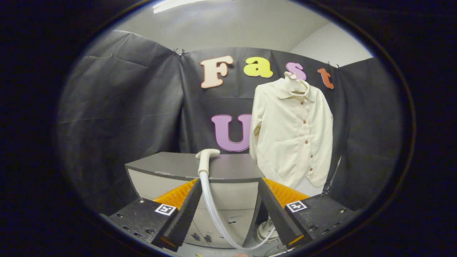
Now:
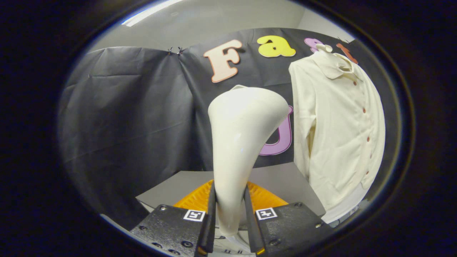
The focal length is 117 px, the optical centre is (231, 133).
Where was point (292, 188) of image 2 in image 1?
[243, 162]
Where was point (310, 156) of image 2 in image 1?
[256, 144]
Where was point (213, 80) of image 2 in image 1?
[202, 86]
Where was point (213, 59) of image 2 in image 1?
[207, 68]
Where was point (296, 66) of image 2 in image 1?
[259, 88]
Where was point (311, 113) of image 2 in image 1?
[259, 117]
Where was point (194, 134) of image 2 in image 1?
[177, 125]
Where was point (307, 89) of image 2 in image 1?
[262, 104]
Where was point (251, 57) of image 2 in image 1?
[236, 73]
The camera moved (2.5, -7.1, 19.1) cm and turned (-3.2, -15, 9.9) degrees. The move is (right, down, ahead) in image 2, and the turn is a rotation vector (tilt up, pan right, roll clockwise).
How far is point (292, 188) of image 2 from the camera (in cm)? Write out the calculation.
In image 1: (243, 162)
Lens distortion: too large to triangulate
Depth by eye ≈ 23.9 cm
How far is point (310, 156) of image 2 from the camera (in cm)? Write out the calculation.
In image 1: (256, 144)
Lens distortion: too large to triangulate
Depth by eye ≈ 25.2 cm
